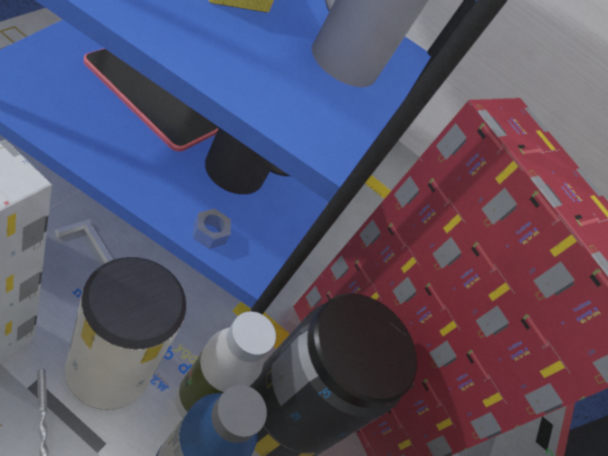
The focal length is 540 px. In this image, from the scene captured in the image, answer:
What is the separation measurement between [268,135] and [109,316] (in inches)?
6.39

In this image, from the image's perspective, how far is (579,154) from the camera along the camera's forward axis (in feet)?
2.209

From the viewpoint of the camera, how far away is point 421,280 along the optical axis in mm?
397

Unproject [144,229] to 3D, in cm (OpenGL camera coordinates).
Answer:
(-15.2, -0.1, -51.1)

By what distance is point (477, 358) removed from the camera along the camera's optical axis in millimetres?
368

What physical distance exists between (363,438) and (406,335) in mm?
152

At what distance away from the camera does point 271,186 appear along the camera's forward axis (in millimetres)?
600

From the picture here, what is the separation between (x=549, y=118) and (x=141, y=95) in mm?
479

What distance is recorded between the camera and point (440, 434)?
406 millimetres

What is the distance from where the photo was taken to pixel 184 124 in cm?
58.7

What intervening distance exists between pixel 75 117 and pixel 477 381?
1.451 feet

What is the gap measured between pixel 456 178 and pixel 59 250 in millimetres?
337

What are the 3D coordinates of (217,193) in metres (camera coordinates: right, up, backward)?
(-0.090, 0.036, -0.561)

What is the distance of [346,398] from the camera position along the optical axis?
0.341 m

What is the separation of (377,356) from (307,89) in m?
0.217

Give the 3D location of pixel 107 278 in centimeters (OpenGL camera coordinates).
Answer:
(-12.5, -3.2, -34.1)

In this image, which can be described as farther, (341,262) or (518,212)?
(341,262)

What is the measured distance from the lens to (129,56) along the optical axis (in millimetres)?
390

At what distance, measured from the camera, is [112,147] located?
53.8 centimetres
